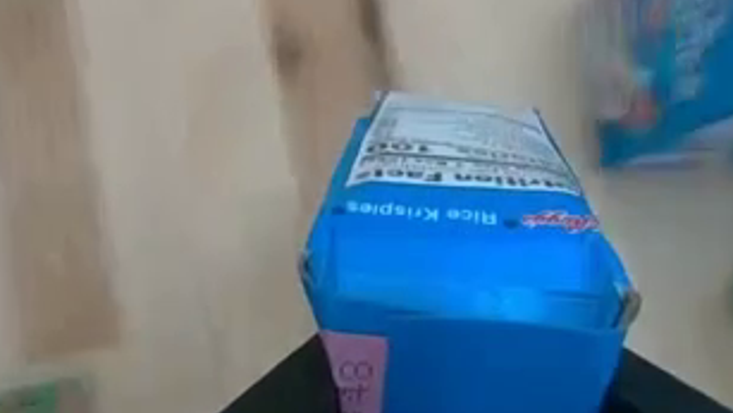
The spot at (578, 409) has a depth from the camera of 3.4in.
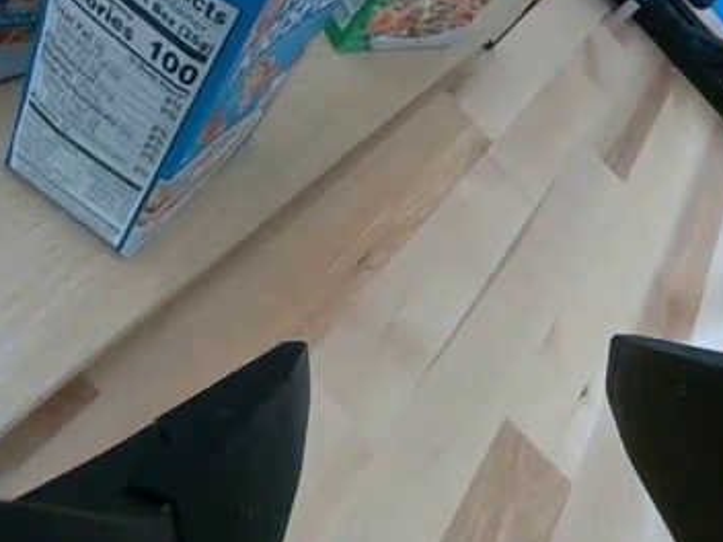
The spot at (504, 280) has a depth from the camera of 13.8in.
